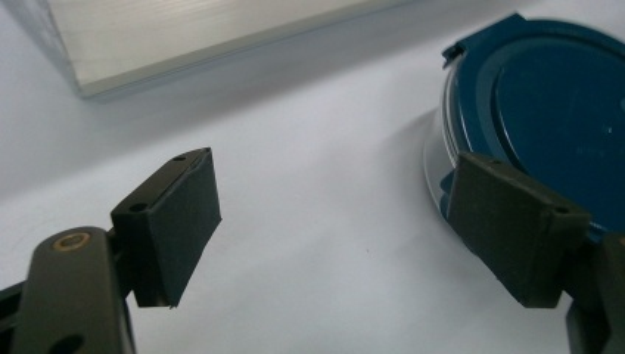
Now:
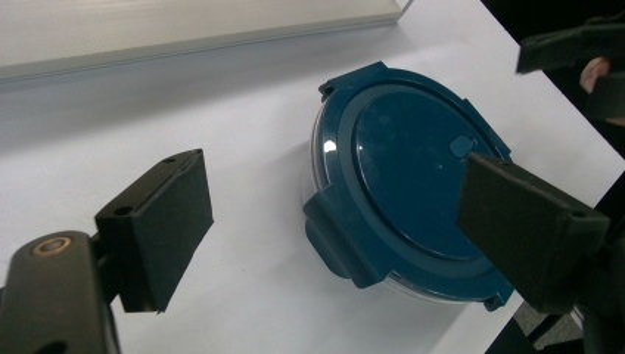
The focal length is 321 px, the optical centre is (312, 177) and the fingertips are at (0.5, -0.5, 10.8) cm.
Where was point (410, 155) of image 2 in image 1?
[567, 118]
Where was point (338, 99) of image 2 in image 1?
[471, 61]
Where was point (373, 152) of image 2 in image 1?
[521, 117]
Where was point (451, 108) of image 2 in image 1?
[616, 58]
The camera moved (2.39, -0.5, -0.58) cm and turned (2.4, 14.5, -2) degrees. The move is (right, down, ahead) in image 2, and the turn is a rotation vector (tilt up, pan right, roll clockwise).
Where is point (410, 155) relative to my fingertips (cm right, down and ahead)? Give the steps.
Match in image 1: (567, 118)
Lens distortion: small
Without the rotation = (567, 118) rotated by (-2.4, -14.5, 2) degrees = (455, 146)
Parallax in x = 455 − 410 = 45 px
Pixels from centre = 455 − 312 = 143 px
Depth = (focal length × move right − pixels from centre × move ahead) ÷ parallax = (321 × 2.39 − 143 × (-0.58)) ÷ 45 = (767.19 − (-82.94)) ÷ 45 = 850.13 ÷ 45 = 18.9 cm
Right of the camera = (x − centre x) × depth ÷ focal length = (410 − 312) × 18.9 ÷ 321 = 5.8 cm
Down from the camera = (y − centre y) × depth ÷ focal length = (155 − 177) × 18.9 ÷ 321 = -1.3 cm
From the fingertips = (right, down, depth) − fingertips = (5.8, -1.3, 18.9) − (0.5, -0.5, 10.8) = (5.3, -0.8, 8.1) cm
Would the fingertips close on that exact spot? no
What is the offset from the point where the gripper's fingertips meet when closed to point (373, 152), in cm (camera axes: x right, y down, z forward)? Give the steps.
Match in image 1: (521, 117)
Lens distortion: small
Without the rotation = (521, 117) rotated by (-2.4, -14.5, 2) degrees = (420, 142)
Parallax in x = 420 − 373 = 47 px
Pixels from centre = 420 − 312 = 108 px
Depth = (focal length × move right − pixels from centre × move ahead) ÷ parallax = (321 × 2.39 − 108 × (-0.58)) ÷ 47 = (767.19 − (-62.64)) ÷ 47 = 829.83 ÷ 47 = 17.7 cm
Right of the camera = (x − centre x) × depth ÷ focal length = (373 − 312) × 17.7 ÷ 321 = 3.4 cm
Down from the camera = (y − centre y) × depth ÷ focal length = (152 − 177) × 17.7 ÷ 321 = -1.4 cm
From the fingertips = (right, down, depth) − fingertips = (3.4, -1.4, 17.7) − (0.5, -0.5, 10.8) = (2.9, -0.9, 6.9) cm
Would the fingertips close on that exact spot? no
